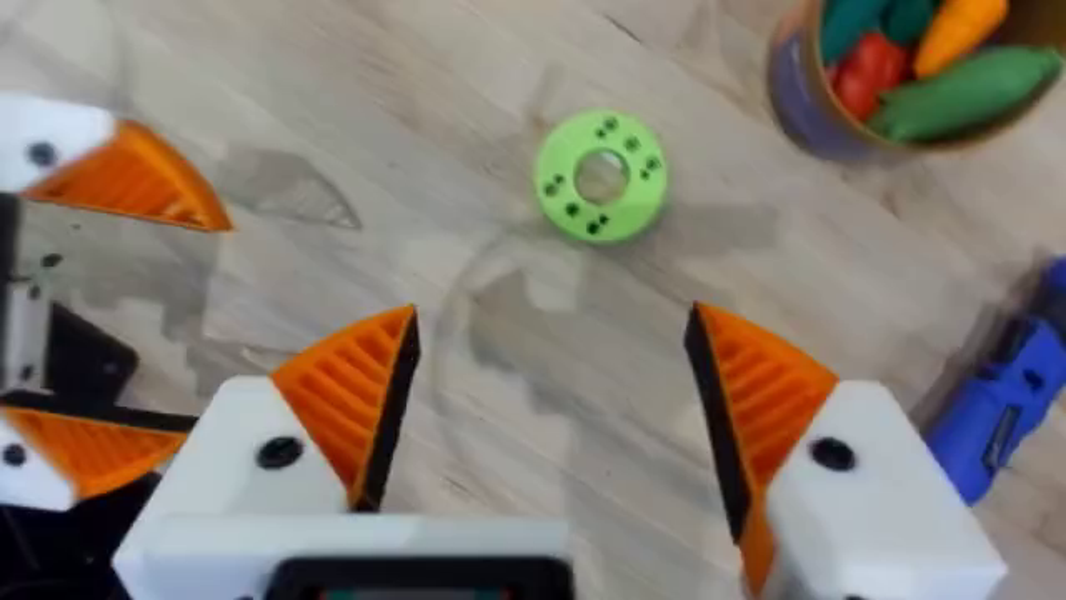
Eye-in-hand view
The breadth of the green round disc is about 0.086 meters.
Measured from the camera, the bucket is 0.361 meters away.
